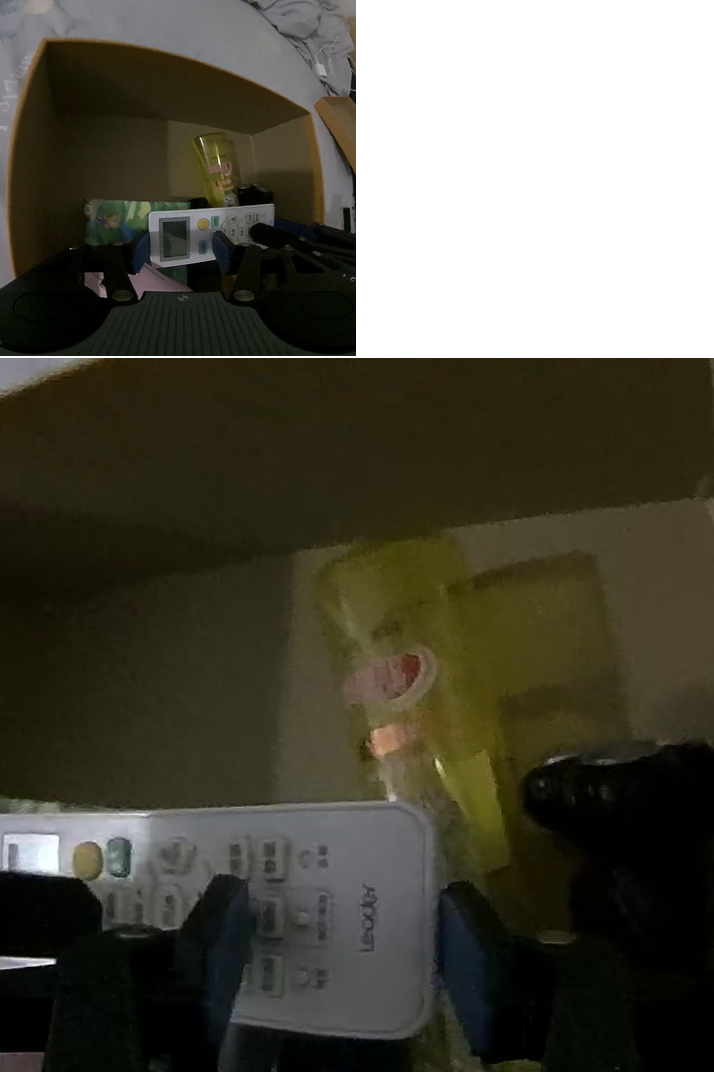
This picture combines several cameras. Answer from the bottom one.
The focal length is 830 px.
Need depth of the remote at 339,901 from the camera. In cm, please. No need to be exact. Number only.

14

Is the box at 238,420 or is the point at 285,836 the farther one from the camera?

box at 238,420

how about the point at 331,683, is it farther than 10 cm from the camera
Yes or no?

Yes

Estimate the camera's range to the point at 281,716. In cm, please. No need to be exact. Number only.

26

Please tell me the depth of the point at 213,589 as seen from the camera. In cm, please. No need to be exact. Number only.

29

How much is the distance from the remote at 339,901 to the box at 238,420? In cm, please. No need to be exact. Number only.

13

